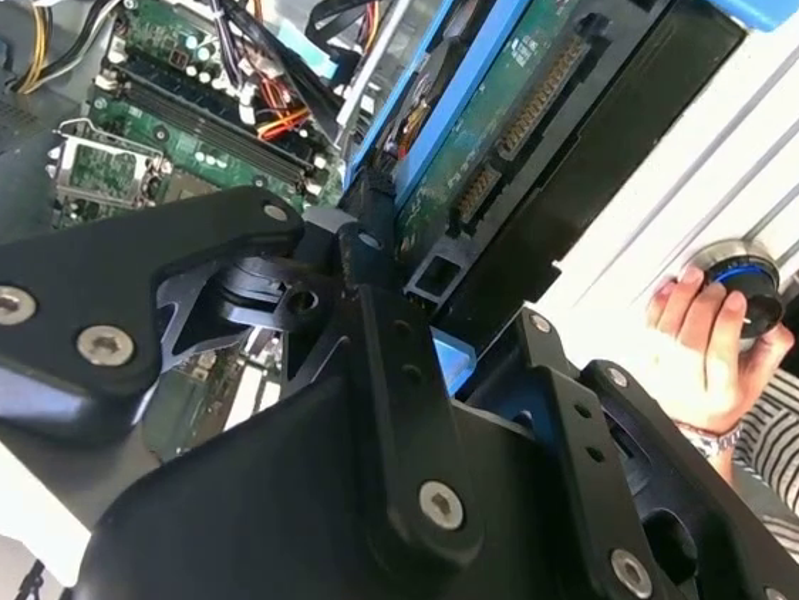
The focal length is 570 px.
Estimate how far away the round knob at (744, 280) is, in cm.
41.9
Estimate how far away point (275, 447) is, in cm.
6.8
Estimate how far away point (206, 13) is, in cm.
35.6
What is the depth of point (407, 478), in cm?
6.3
